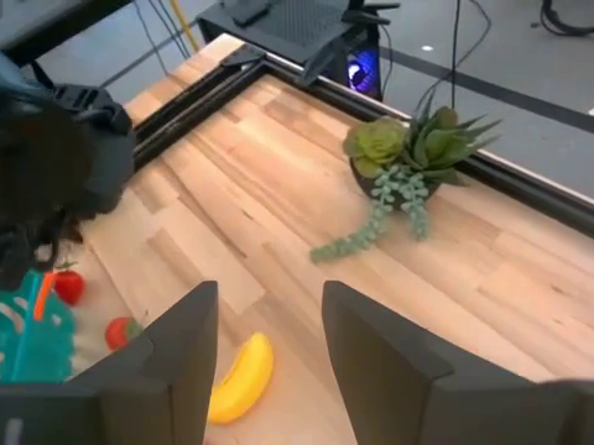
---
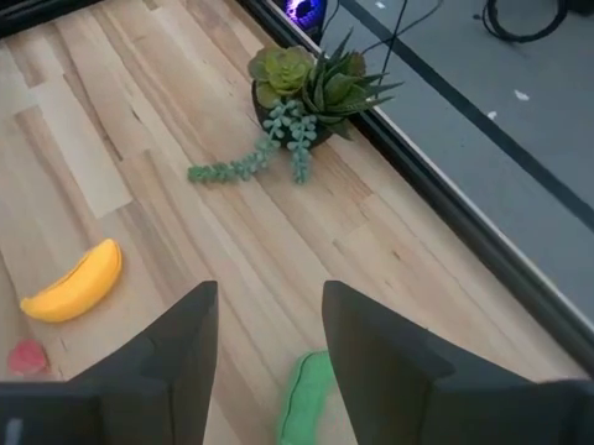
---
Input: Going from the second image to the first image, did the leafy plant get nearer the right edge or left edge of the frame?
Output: right edge
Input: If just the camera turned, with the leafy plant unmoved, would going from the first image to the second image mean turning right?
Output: yes
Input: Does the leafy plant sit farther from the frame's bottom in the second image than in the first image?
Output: yes
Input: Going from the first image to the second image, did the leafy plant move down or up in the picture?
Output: up
